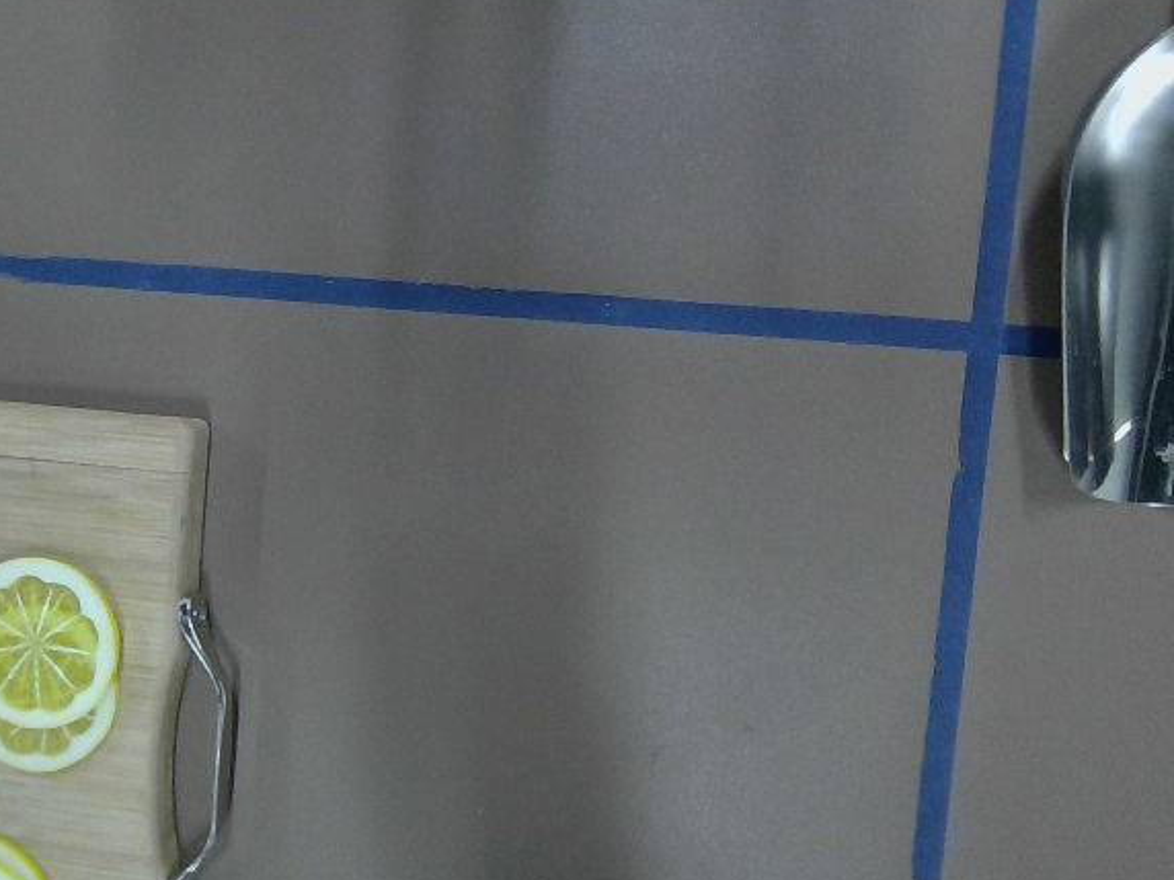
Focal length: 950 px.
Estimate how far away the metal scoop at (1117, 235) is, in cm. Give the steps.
Physical span: about 13.1 cm
Endpoints: (1117, 72), (1117, 501)
Span in the image = 501 - 72 = 429 px
Distance from the camera = focal length * physical span / span in the image = 950 * 13.1 / 429 = 29.0 cm
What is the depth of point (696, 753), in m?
0.327
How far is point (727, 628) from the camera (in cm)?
32.4
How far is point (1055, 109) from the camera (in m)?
0.306
